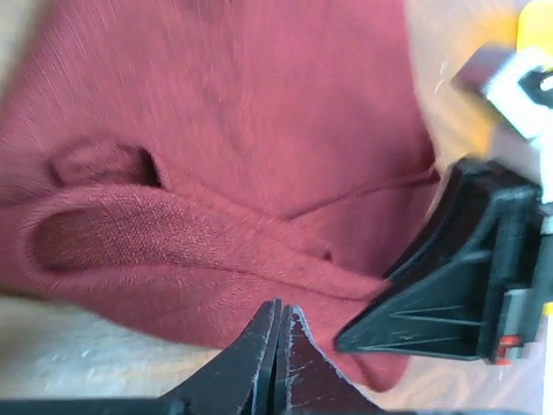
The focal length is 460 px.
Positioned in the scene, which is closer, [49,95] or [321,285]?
[49,95]

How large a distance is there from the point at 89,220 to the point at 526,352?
221 millimetres

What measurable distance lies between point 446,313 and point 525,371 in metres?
0.451

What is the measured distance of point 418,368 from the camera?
348mm

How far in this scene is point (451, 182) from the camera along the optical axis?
0.245 metres

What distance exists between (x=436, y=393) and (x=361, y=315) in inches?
7.30

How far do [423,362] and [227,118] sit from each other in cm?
26.0

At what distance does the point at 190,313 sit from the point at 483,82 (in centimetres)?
16.5

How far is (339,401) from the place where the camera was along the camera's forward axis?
0.237ft

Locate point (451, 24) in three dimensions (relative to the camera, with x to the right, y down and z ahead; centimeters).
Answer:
(15.3, -16.0, 39.9)

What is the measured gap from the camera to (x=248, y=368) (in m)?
0.089

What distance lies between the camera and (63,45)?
162 millimetres

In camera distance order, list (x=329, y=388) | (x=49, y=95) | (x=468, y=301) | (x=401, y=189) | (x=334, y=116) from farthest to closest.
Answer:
(x=401, y=189), (x=334, y=116), (x=468, y=301), (x=49, y=95), (x=329, y=388)

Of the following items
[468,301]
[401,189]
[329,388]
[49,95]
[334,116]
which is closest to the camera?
[329,388]

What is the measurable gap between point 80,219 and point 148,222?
0.022m

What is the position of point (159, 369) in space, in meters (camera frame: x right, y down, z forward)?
(-0.047, 0.066, 0.185)

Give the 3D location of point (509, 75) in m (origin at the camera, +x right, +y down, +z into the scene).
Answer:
(0.103, -0.058, 0.198)

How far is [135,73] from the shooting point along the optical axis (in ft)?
0.594

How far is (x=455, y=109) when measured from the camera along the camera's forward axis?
0.403 meters

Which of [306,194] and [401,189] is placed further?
[401,189]

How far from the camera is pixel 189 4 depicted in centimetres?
19.9

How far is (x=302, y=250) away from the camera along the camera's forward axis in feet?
0.792

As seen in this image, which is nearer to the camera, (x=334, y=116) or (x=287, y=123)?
(x=287, y=123)
